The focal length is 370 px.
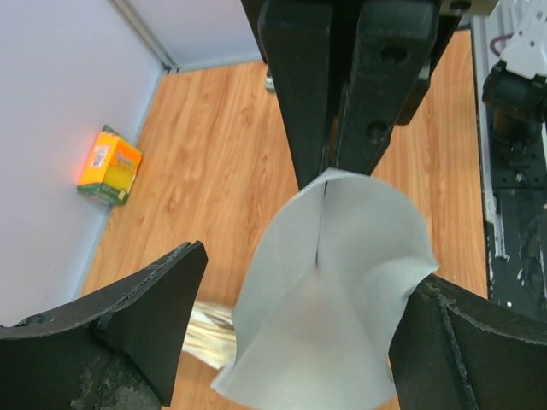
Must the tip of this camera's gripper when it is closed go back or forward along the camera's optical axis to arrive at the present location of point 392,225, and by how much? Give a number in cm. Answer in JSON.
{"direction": "back", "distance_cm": 4.8}

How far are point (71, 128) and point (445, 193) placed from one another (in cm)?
70.5

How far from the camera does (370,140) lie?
0.138m

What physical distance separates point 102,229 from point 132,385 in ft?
2.559

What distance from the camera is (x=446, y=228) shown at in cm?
53.2

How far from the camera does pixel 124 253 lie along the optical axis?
2.403ft

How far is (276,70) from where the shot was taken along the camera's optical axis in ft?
0.401

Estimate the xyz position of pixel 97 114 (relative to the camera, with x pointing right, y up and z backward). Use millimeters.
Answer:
(-375, 193, -803)

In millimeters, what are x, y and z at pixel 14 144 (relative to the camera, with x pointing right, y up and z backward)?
(-444, 103, -646)

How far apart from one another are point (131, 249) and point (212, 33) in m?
0.534

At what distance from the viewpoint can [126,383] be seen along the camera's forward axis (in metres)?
0.086

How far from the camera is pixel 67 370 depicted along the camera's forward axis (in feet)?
0.205

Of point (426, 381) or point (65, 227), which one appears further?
point (65, 227)

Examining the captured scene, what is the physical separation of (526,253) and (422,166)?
7.68 inches

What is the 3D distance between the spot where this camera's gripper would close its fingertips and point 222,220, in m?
0.542

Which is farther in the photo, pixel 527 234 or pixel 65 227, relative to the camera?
pixel 65 227

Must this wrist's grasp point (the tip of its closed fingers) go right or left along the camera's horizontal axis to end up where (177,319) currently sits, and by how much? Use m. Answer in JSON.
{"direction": "left", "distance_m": 0.037}

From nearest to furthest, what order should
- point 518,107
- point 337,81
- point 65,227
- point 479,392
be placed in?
point 479,392
point 337,81
point 518,107
point 65,227

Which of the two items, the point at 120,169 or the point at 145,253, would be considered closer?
the point at 145,253

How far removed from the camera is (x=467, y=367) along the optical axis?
0.238 feet

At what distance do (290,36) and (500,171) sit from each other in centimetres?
54.0

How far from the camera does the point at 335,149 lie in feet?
0.493

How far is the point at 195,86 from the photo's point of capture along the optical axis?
88.3 cm

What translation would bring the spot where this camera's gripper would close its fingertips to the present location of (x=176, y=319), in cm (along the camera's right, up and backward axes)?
(-3.7, -1.9, 2.6)

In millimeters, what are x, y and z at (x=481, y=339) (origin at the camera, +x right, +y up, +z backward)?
(39, -25, -68)

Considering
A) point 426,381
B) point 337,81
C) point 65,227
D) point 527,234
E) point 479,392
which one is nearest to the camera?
point 479,392

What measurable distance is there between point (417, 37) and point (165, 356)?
0.118 metres
